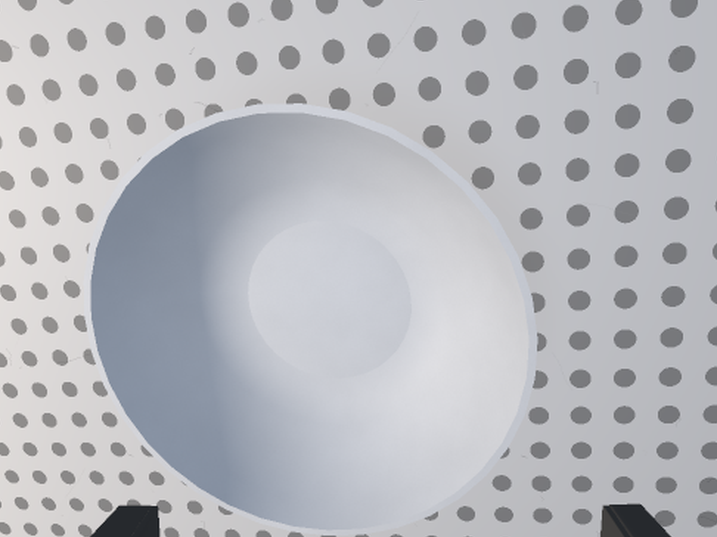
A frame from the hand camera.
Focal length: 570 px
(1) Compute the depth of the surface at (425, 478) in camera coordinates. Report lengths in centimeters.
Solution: 24.3 cm
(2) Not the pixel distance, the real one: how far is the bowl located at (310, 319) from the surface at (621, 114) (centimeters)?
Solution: 15.9 cm
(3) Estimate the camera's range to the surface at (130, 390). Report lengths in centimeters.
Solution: 25.3 cm
